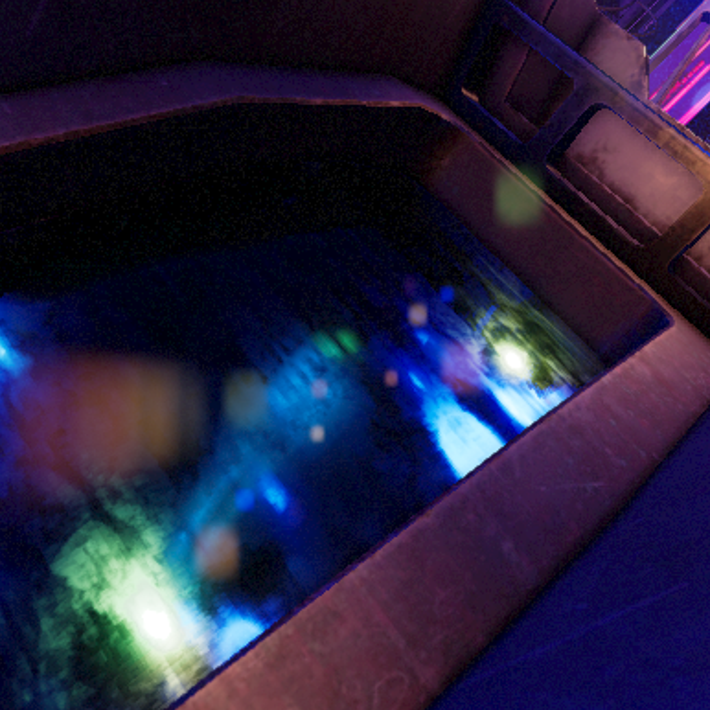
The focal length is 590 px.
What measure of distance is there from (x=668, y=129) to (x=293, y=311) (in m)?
1.39

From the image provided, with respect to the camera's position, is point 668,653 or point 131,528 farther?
point 131,528

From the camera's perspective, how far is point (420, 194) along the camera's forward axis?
2.08 m

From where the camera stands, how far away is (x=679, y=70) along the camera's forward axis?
17.0ft

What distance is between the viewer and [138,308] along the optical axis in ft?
4.10

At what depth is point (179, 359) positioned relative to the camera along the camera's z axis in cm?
120

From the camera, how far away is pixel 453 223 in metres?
2.05

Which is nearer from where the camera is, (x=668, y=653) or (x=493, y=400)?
(x=668, y=653)

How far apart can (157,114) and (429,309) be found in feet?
2.55

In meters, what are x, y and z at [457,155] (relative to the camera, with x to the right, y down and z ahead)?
(0.36, -0.70, 2.10)

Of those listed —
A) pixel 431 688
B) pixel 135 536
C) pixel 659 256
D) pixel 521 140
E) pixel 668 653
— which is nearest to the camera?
pixel 668 653

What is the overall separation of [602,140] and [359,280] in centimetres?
177

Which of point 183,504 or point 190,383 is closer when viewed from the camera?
point 183,504

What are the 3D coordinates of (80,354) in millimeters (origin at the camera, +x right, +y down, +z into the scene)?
(-539, 0, 1162)

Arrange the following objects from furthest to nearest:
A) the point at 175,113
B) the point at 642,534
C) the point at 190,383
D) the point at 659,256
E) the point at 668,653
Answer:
the point at 659,256, the point at 175,113, the point at 190,383, the point at 642,534, the point at 668,653

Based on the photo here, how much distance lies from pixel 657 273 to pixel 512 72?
104cm

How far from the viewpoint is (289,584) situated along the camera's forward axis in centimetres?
100

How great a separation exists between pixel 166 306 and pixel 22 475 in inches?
17.1

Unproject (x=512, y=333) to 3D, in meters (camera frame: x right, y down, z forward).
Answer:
(0.43, -0.05, 1.61)

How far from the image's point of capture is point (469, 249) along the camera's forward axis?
6.38 feet

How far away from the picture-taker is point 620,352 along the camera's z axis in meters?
1.83

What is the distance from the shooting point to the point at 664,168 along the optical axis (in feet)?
8.33

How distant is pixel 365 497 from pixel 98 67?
111 centimetres
